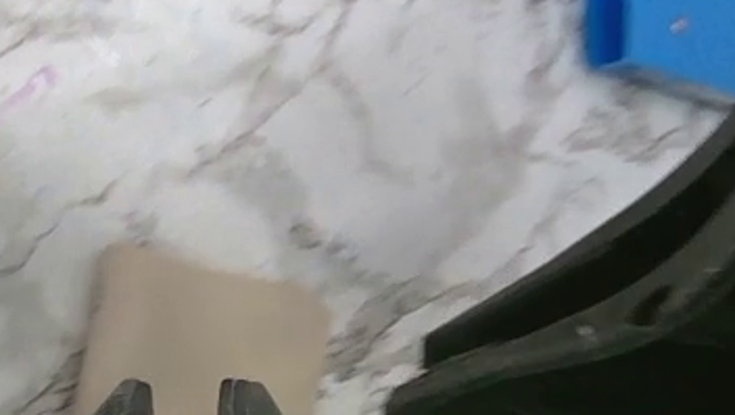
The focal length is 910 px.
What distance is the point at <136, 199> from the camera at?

Roughly 26 cm from the viewpoint.

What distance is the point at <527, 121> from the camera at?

Roughly 39 cm from the viewpoint.

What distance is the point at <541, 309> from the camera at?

Roughly 20 cm from the viewpoint.

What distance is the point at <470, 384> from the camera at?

Roughly 19 cm from the viewpoint.

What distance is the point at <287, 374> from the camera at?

Roughly 29 cm from the viewpoint.

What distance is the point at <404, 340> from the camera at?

Roughly 33 cm from the viewpoint.

